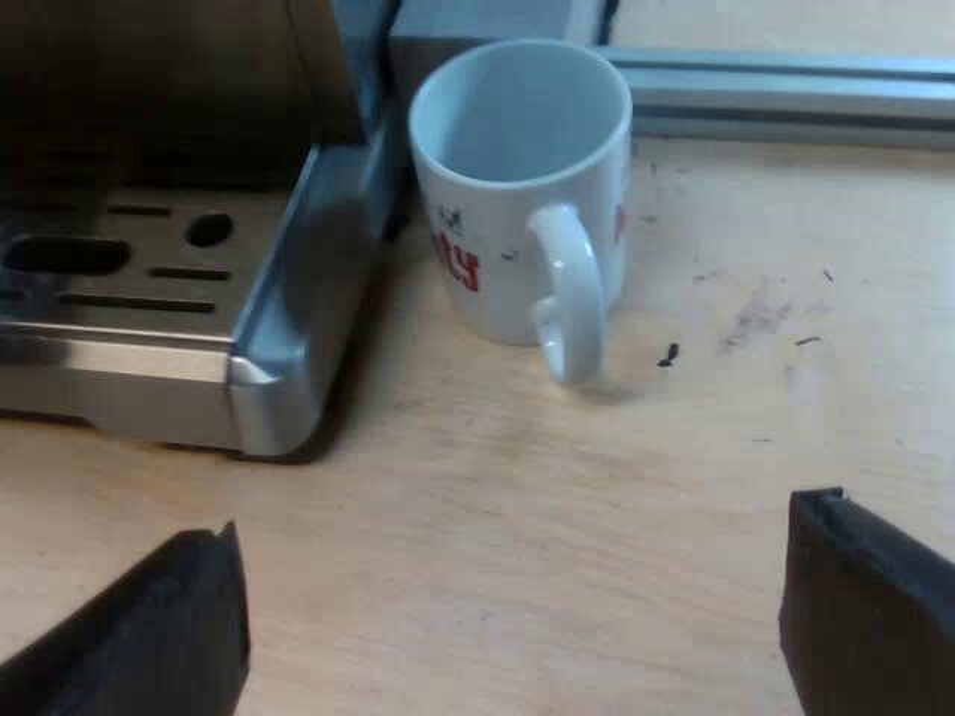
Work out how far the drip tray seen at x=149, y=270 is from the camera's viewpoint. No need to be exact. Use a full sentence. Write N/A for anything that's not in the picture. The z-distance from the camera to the drip tray seen at x=149, y=270 is 364 mm.
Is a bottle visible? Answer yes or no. no
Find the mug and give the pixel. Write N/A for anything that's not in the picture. x=515, y=194
